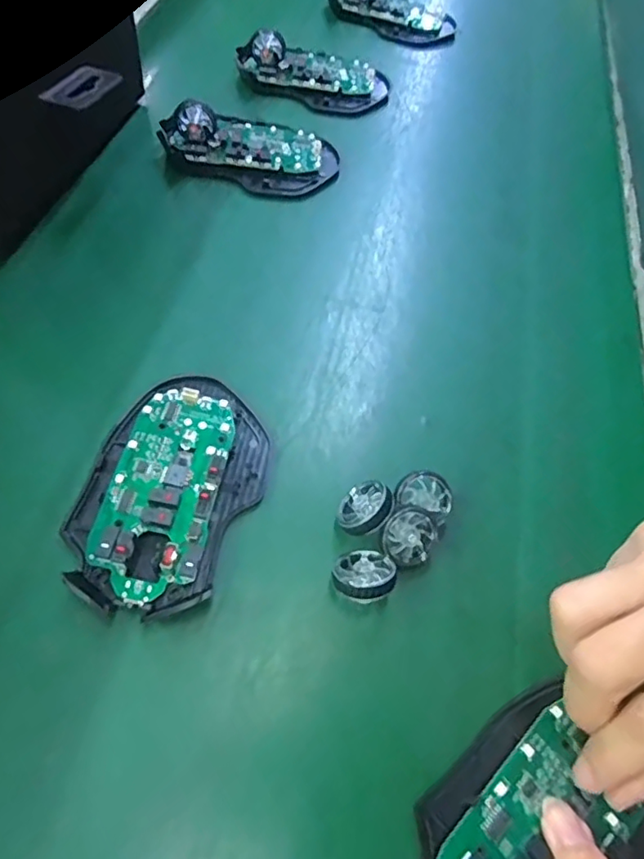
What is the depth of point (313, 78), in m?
0.42
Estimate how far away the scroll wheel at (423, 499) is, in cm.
25.4
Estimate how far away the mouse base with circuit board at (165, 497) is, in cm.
24.9
